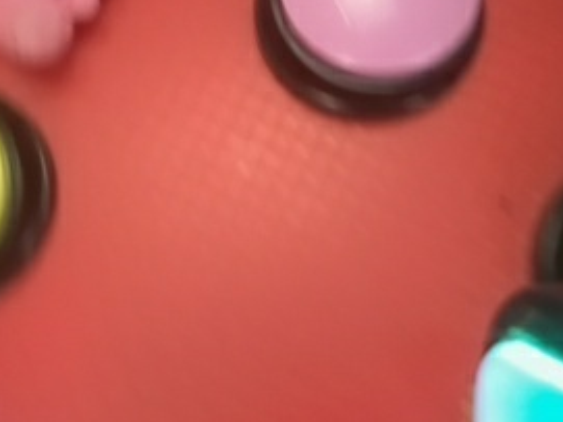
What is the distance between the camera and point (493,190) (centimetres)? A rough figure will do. 27 cm.
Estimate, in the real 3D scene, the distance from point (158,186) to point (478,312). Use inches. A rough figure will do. 5 in.
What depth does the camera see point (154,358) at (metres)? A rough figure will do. 0.26 m.
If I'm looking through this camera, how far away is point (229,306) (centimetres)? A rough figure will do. 26 cm.
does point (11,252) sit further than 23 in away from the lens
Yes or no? No.
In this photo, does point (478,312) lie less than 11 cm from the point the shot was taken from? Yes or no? No.
